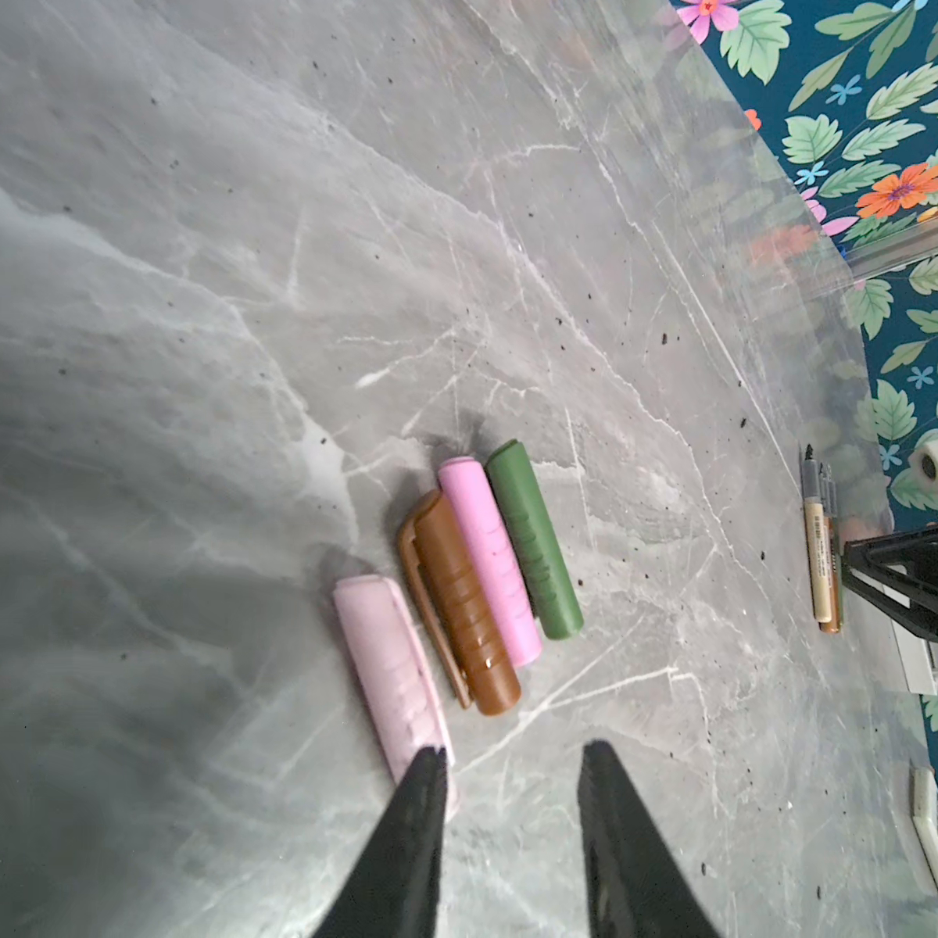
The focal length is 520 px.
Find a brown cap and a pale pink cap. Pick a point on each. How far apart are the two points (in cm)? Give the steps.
Brown cap: at (431, 542), depth: about 13.5 cm
Pale pink cap: at (463, 477), depth: about 14.4 cm
Offset across the image: about 1.7 cm
Depth offset = 14.4 - 13.5 = 0.9 cm
Distance = sqrt(offset across the image^2 + depth offset^2) = sqrt(1.7^2 + 0.9^2) = 1.9 cm
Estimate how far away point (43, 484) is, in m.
0.090
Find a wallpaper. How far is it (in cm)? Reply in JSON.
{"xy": [911, 105], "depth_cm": 49.4}
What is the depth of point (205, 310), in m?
0.113
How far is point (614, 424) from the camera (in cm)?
22.2
